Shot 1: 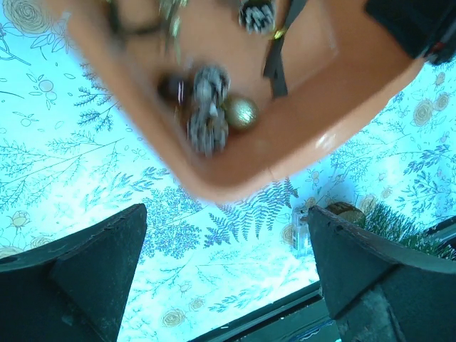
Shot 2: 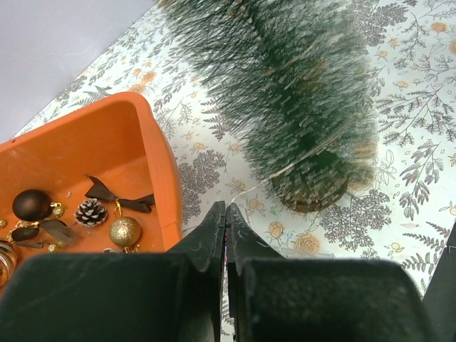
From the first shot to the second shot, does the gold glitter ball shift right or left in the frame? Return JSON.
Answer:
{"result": "left"}
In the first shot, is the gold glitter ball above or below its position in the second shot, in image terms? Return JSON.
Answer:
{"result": "above"}
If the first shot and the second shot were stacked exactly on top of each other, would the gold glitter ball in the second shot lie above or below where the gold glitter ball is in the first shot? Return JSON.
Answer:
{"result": "below"}
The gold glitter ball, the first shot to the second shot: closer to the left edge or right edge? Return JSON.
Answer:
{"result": "left edge"}
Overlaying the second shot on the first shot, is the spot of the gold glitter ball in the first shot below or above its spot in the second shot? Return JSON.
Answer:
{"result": "above"}
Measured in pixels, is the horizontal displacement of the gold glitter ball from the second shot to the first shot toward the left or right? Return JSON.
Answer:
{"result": "right"}
